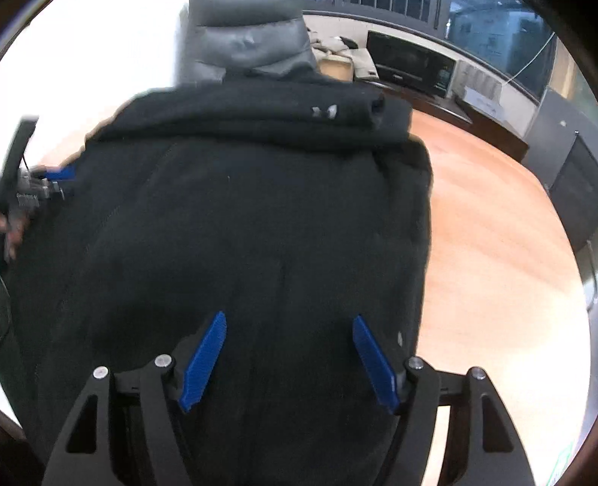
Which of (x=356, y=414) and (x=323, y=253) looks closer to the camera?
(x=356, y=414)

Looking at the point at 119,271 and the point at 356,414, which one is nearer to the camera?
the point at 356,414

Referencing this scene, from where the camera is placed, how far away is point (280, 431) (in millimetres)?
88

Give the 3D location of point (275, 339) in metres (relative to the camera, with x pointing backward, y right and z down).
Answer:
(-0.119, -0.013, 0.053)

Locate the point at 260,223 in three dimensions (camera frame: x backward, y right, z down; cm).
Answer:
(-16.8, -2.8, -1.4)

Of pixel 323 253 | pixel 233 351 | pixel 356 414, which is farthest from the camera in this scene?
pixel 323 253

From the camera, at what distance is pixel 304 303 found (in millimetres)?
132

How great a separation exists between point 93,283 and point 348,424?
0.667 ft

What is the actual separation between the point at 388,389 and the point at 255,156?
216 mm

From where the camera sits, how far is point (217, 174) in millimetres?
199

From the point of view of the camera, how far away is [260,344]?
11.7 cm

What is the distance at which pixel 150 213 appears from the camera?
172 millimetres

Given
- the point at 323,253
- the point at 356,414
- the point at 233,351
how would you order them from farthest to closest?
the point at 323,253 → the point at 233,351 → the point at 356,414

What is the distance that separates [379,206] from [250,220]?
3.96 inches

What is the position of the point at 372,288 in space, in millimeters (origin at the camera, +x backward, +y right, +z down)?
(-136, 45, 27)

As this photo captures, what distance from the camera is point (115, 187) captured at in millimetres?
196

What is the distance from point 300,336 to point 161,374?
0.077 metres

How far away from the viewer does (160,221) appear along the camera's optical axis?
0.543 feet

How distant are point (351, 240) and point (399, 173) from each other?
0.097 m

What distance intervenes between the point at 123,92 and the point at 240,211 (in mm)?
922

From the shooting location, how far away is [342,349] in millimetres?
115

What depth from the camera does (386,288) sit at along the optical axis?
13.5 cm

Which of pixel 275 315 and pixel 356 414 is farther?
pixel 275 315
